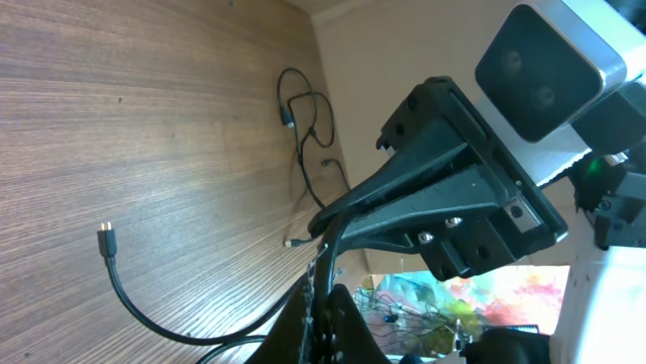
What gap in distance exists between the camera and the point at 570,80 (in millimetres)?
111

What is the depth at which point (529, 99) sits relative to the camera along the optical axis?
0.427ft

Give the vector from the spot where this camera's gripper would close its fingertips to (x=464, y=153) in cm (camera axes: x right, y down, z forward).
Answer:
(6.7, -4.8, 5.8)

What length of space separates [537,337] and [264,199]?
0.459 metres

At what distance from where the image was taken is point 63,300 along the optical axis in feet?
1.056

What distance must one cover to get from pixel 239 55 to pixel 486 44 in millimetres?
562

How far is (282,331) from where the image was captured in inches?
2.54

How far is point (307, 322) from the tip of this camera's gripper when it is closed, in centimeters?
2.7

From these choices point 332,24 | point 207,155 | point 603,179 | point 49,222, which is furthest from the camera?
point 332,24

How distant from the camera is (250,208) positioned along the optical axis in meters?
0.586

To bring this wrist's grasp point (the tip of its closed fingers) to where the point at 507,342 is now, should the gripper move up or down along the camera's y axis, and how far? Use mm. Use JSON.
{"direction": "down", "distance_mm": 140}

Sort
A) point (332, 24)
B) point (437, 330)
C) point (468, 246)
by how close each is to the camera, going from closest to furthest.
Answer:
point (468, 246), point (332, 24), point (437, 330)

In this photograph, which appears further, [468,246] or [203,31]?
[203,31]

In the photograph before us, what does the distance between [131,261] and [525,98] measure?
421 mm

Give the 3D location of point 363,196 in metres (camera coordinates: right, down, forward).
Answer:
(0.017, 0.006, 0.135)

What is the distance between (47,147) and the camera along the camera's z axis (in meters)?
0.330

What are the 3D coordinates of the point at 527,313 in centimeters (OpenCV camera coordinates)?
(147.9, 94.8, 235.1)

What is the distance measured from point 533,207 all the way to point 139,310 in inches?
16.43

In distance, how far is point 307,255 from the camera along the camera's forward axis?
0.728 meters

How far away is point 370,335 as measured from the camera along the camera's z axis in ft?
0.209

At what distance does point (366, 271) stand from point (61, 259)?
32.09 inches

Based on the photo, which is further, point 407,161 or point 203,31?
point 203,31

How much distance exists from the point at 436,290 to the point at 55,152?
2.656 metres

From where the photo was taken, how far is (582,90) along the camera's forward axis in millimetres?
109

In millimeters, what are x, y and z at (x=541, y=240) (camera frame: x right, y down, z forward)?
(99, 26, 148)

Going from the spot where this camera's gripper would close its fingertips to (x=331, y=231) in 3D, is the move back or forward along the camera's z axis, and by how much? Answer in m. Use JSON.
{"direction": "forward", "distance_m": 0.021}
